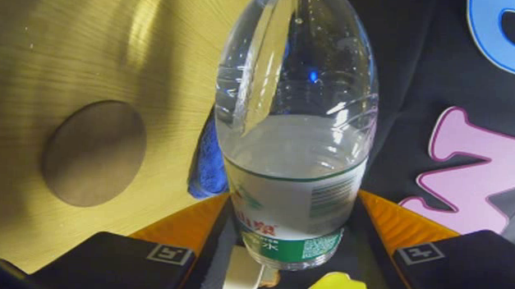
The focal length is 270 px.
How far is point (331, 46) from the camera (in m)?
0.085
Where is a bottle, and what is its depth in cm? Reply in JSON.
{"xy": [296, 87], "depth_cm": 8.6}
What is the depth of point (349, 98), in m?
0.089
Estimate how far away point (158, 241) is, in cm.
8.7
